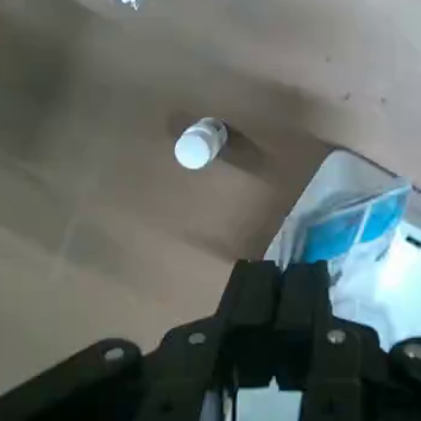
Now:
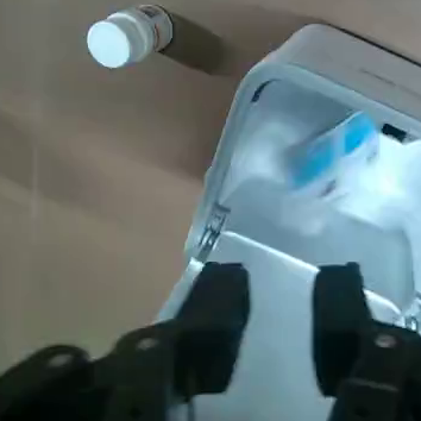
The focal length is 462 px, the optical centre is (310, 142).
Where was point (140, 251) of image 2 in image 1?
[150, 314]
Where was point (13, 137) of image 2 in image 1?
[55, 205]
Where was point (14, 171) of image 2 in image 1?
[46, 235]
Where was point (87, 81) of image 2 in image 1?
[141, 167]
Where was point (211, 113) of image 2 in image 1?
[243, 203]
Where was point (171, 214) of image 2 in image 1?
[188, 283]
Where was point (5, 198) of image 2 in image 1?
[27, 258]
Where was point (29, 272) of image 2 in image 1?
[28, 331]
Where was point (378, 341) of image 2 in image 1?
on the gripper
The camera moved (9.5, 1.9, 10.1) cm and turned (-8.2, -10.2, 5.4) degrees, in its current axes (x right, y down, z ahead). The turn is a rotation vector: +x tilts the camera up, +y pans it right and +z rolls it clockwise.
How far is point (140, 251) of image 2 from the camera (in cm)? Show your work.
In image 1: (150, 314)
Lens distortion: small
Without the rotation = (150, 314) rotated by (8.2, 10.2, -5.4) degrees = (255, 246)
Parallax in x = 255 - 140 = 115 px
Pixels from centre = 255 - 310 = -55 px
Depth = (focal length * move right - pixels from centre * move ahead) / parallax = (462 * 9.5 - (-55) * 10.1) / 115 = (4389 - (-555.5)) / 115 = 4944.5 / 115 = 43.0 cm
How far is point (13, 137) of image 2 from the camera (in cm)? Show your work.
In image 1: (55, 205)
Lens distortion: small
Without the rotation = (55, 205) rotated by (8.2, 10.2, -5.4) degrees = (159, 154)
Parallax in x = 159 - 13 = 146 px
Pixels from centre = 159 - 310 = -151 px
Depth = (focal length * move right - pixels from centre * move ahead) / parallax = (462 * 9.5 - (-151) * 10.1) / 146 = (4389 - (-1525.1)) / 146 = 5914.1 / 146 = 40.5 cm
